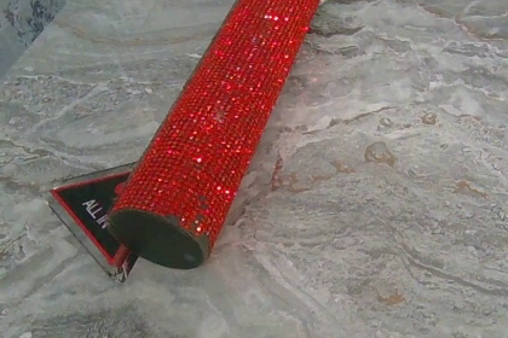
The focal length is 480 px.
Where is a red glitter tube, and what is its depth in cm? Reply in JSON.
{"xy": [168, 213], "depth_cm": 16.3}
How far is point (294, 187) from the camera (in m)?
0.210
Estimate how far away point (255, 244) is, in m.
0.193
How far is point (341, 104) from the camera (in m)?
0.242
